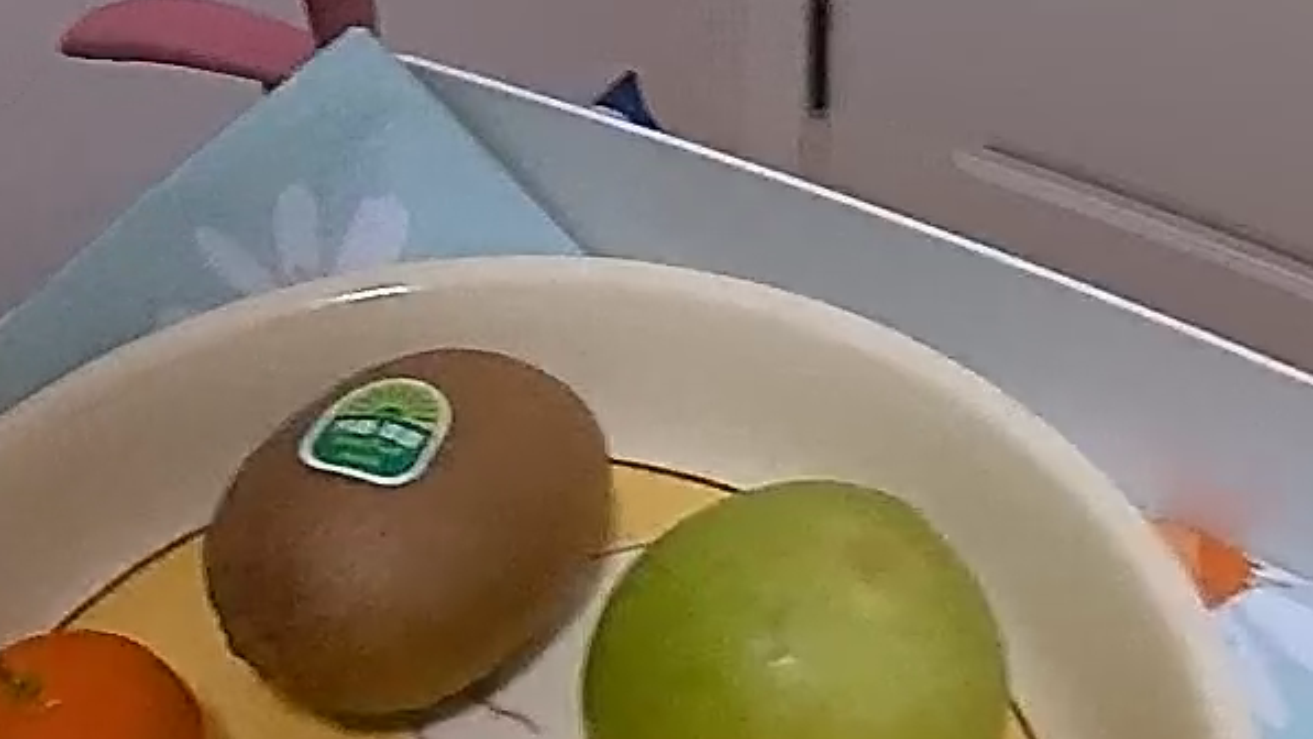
Assuming the axes x forward, y left, z up, what is the location of the green apple in inches relative to the camera?
(7.3, -0.4, -0.3)
In inches, what is the displacement from the camera's optical center to the kiwi? Use the axes x forward, y left, z up.
(8.4, 1.5, 0.4)
